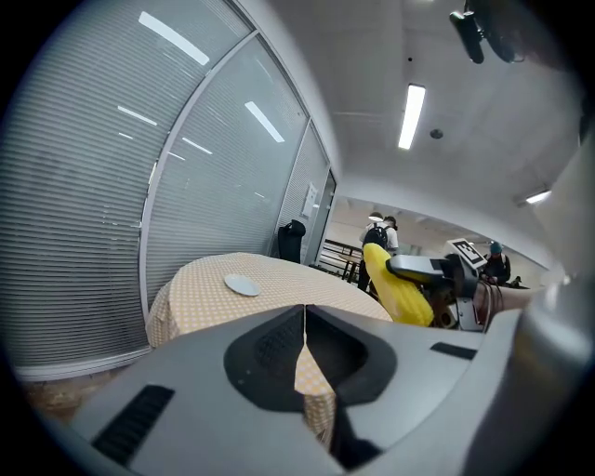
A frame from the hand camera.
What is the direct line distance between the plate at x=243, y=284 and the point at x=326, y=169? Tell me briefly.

Estimated: 2.3 meters.

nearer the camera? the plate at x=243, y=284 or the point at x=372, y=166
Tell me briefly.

That would be the plate at x=243, y=284.

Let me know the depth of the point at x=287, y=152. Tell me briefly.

Its depth is about 1.2 meters.

